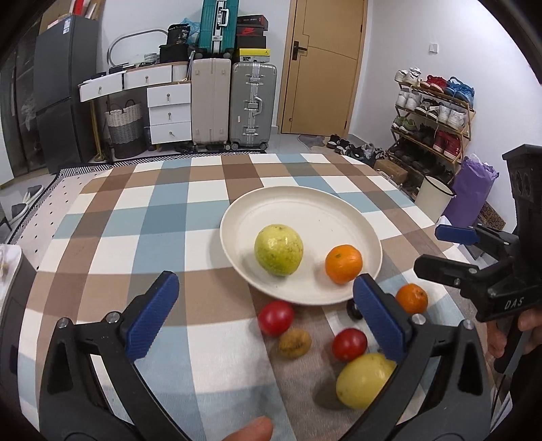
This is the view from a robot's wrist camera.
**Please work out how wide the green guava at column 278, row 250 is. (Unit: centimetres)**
5.8 centimetres, roughly.

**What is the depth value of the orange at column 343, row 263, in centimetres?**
Approximately 23.4 centimetres.

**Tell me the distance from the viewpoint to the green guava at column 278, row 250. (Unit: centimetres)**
It's 22.7 centimetres away.

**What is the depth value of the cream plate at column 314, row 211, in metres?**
Estimated at 0.359 metres.

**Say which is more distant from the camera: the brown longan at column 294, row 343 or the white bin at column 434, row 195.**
I'd go with the white bin.

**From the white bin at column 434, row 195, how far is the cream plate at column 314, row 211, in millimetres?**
They're about 1323 millimetres apart.

